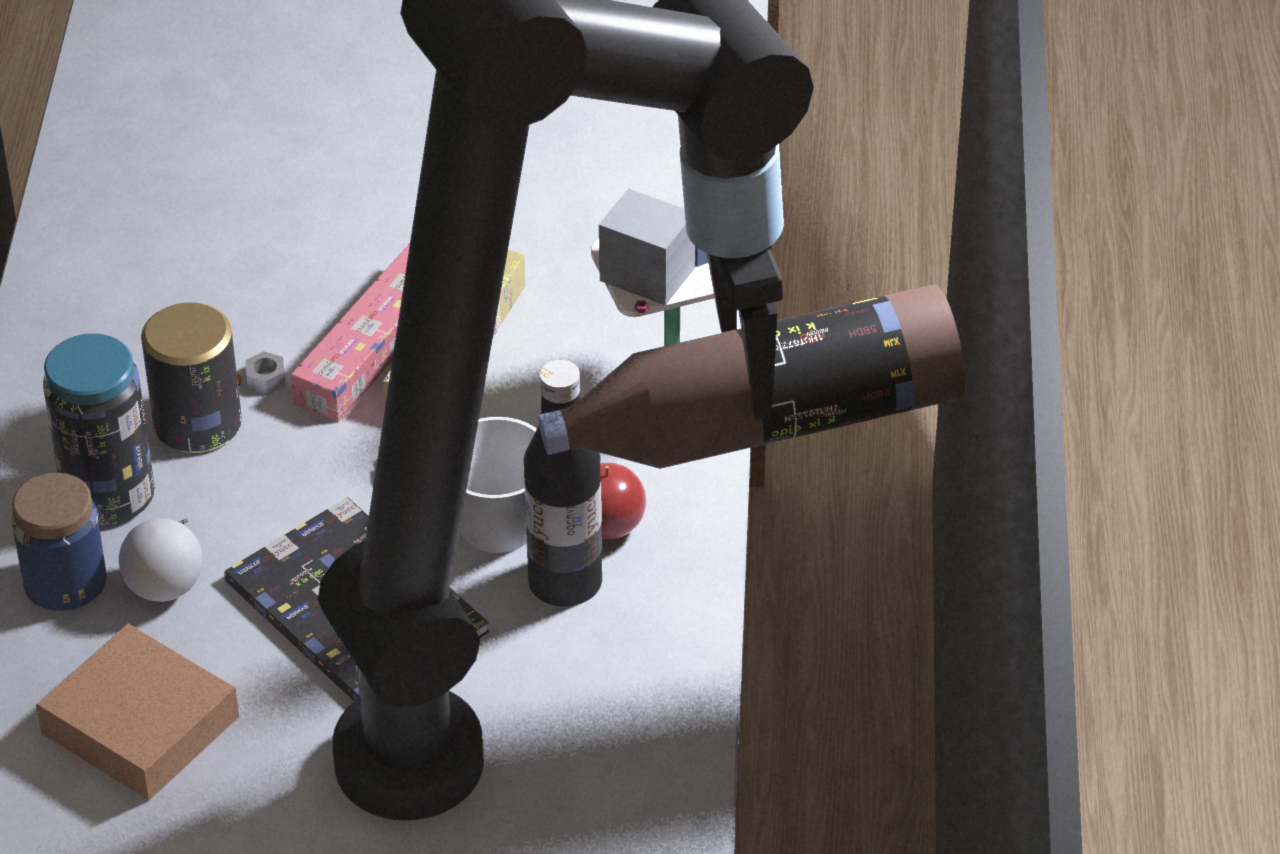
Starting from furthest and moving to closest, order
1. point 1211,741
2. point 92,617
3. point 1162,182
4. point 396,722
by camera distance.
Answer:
point 1162,182 → point 1211,741 → point 92,617 → point 396,722

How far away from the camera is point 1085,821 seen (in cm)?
382.2

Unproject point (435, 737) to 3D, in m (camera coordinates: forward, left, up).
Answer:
(2.718, 0.154, -0.233)

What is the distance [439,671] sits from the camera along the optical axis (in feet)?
8.677

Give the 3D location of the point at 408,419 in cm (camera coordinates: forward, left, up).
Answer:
(249.9, 16.0, 0.5)

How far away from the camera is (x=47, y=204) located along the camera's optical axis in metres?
3.238

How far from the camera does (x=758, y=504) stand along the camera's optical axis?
4151 millimetres

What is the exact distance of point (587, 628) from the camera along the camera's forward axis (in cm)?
287.7

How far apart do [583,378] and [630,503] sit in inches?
7.90

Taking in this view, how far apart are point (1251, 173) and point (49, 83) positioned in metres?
1.546

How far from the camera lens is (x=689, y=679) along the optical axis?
2.839 m

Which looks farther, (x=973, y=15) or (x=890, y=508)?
(x=890, y=508)

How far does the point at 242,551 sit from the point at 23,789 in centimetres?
28.9

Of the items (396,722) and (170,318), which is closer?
(396,722)

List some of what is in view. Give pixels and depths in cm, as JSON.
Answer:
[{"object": "nut", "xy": [266, 380], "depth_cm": 305.3}]

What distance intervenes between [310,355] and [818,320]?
0.559 m

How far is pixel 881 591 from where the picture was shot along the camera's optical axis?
13.304 ft

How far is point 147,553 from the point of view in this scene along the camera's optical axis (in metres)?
2.854
